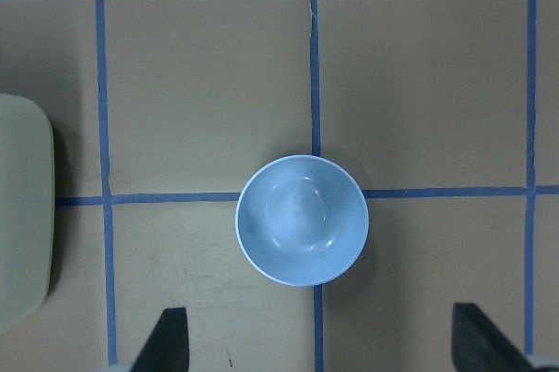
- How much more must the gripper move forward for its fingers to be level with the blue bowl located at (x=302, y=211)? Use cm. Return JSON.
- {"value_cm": 33.0}
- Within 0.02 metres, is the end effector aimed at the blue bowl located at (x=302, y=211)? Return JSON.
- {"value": false}
